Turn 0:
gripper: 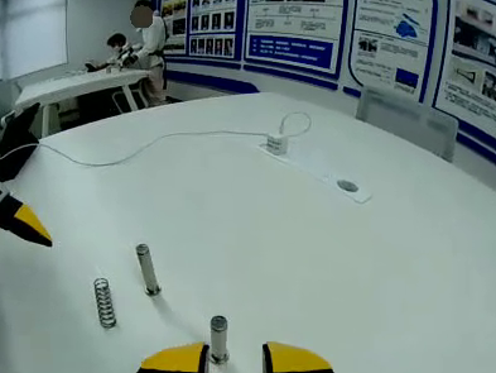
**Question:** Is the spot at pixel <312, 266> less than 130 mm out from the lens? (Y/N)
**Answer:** N

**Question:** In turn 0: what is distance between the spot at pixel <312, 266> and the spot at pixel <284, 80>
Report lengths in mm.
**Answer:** 2557 mm

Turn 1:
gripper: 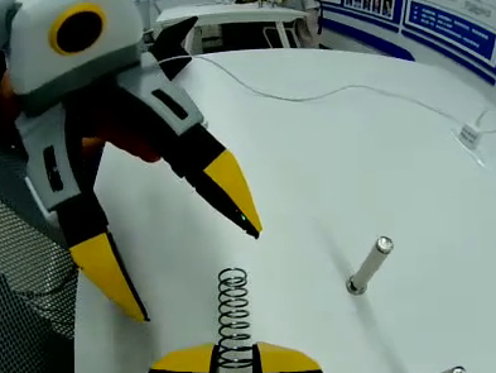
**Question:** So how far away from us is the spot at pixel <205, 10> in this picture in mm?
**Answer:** 2010 mm

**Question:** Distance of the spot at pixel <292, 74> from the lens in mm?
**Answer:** 524 mm

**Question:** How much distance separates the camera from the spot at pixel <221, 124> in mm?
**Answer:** 360 mm

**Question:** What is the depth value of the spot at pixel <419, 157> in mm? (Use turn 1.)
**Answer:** 317 mm

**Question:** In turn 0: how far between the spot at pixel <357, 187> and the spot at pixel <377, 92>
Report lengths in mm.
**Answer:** 688 mm

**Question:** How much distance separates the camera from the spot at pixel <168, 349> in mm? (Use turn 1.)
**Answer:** 149 mm

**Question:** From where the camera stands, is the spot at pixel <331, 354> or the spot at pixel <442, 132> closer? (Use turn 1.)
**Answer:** The spot at pixel <331, 354>

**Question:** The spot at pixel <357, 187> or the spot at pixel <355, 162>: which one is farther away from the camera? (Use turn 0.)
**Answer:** The spot at pixel <355, 162>

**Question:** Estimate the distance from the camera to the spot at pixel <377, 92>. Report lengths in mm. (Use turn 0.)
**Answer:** 940 mm

